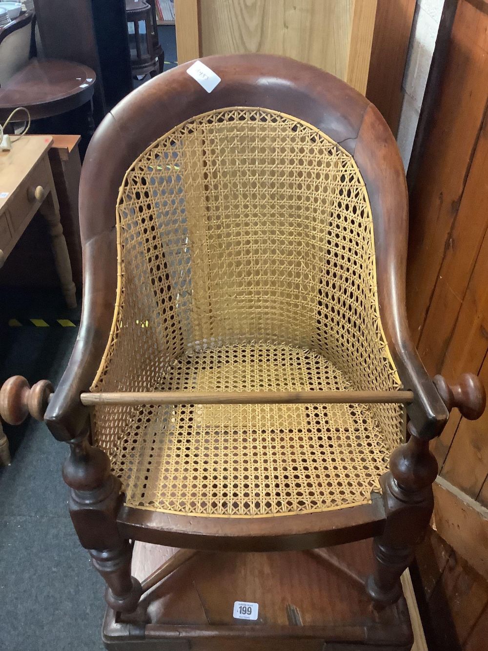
depth reading for the wooden safety bar at pixel (x=241, y=398):
76.6cm
depth at the turned chair leg at pixel (x=402, y=516):
83.4cm
estimated depth of pixel (x=106, y=522):
83.6cm
pixel (x=213, y=100) camera range:
95.1cm
pixel (x=343, y=437) depth from viewpoint:
93.2cm
depth to pixel (x=467, y=178):
97.2cm
